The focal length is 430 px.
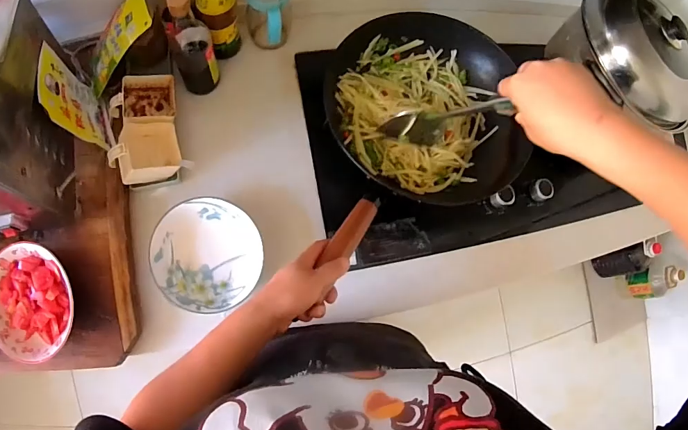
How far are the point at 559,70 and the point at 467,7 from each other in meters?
0.593

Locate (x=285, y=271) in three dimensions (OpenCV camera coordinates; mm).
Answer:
(-62, 61, 450)

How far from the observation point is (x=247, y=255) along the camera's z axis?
657 mm

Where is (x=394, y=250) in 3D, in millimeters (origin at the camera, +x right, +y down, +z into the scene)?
(82, 59, 702)

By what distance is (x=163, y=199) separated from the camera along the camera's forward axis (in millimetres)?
666

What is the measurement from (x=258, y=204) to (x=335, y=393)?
1.436ft

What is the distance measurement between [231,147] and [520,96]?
1.621 feet

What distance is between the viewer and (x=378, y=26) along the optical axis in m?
0.650

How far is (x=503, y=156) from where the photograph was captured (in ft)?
2.091

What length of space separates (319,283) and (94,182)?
1.427ft

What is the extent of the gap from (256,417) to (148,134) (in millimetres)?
544

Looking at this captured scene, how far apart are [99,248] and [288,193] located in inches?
12.60

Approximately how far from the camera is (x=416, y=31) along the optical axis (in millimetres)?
668

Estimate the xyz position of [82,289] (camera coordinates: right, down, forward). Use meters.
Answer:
(-0.414, 0.120, 0.578)

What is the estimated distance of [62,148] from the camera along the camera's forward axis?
1.776ft

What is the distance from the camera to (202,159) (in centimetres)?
68.3

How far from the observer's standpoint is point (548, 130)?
30.4cm

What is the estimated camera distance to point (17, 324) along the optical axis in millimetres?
518
